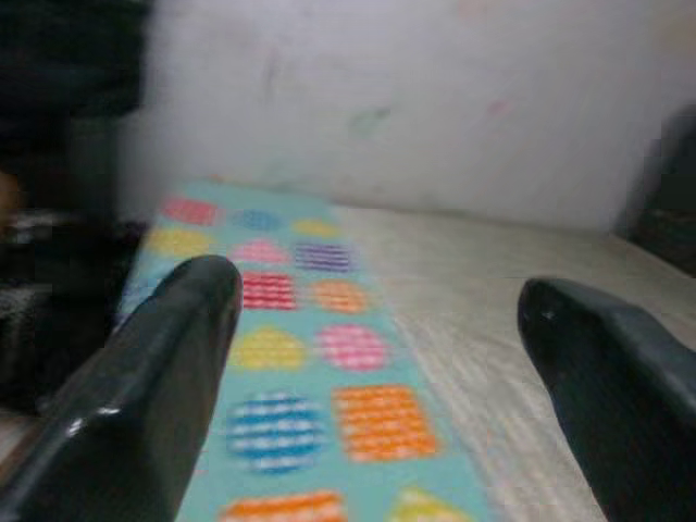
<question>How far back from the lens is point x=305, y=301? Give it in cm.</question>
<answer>88.5 cm</answer>
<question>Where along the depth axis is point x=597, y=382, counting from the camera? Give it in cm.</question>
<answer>7.4 cm</answer>
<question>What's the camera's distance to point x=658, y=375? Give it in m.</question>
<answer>0.062 m</answer>
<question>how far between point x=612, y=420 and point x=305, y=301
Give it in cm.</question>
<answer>82.9 cm</answer>
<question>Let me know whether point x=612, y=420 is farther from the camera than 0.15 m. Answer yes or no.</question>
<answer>no</answer>
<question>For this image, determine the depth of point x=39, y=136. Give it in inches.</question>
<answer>33.7 in</answer>
